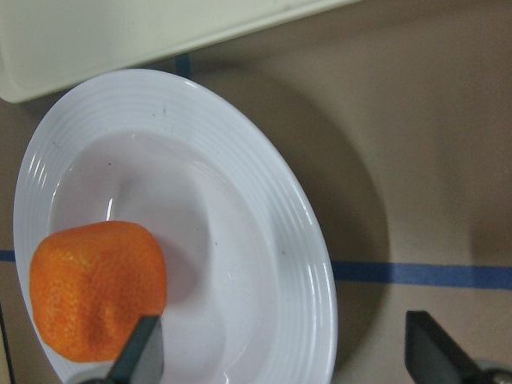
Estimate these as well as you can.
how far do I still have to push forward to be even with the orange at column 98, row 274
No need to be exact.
3cm
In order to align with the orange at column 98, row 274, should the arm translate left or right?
Left
